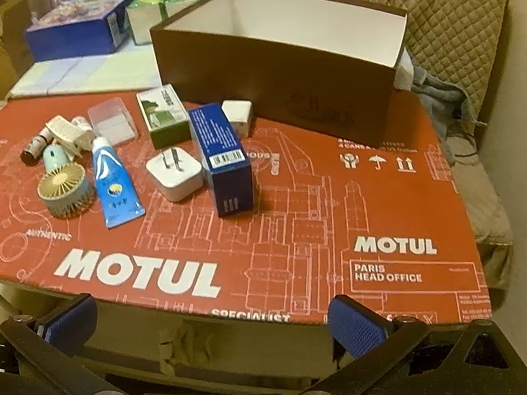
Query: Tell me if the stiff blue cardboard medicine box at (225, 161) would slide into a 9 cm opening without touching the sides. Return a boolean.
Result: true
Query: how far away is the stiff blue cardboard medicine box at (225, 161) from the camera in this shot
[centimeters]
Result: about 33.2 cm
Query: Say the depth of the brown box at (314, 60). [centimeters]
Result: about 36.8 cm
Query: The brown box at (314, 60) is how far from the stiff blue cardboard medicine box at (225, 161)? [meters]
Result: about 0.167 m
